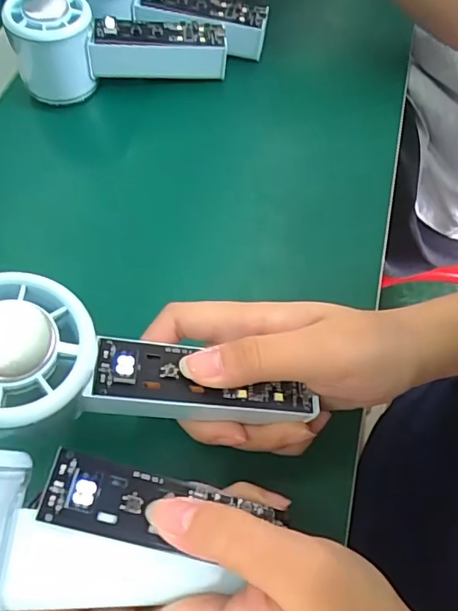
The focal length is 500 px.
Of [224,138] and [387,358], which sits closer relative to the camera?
[387,358]

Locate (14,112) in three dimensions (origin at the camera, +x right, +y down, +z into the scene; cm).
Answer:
(-17.0, -15.3, 39.5)

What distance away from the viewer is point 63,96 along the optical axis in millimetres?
367

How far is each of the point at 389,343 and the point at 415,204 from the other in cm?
36.4

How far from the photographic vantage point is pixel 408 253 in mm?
571

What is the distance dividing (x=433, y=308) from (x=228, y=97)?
0.249 metres

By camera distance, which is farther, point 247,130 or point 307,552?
point 247,130

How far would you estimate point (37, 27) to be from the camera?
1.072 feet

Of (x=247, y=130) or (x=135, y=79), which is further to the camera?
(x=247, y=130)

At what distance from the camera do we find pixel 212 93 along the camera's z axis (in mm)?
395

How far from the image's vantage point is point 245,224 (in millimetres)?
529

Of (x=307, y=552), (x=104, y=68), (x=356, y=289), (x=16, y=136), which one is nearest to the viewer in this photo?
(x=307, y=552)

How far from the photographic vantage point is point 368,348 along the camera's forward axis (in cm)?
20.6

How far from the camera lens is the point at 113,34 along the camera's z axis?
13.58 inches

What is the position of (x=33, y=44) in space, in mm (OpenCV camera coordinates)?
(-128, -171, 326)

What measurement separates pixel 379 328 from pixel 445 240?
399 mm

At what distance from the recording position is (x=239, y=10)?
371 millimetres

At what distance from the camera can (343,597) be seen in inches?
6.55

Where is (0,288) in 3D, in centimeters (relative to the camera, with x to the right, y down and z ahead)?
(-8.6, -0.6, 18.8)

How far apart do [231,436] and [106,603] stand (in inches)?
3.12

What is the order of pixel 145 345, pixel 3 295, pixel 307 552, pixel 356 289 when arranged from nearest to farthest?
pixel 307 552 < pixel 3 295 < pixel 145 345 < pixel 356 289

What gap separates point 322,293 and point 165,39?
340 mm

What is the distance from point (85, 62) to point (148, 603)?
0.338 metres
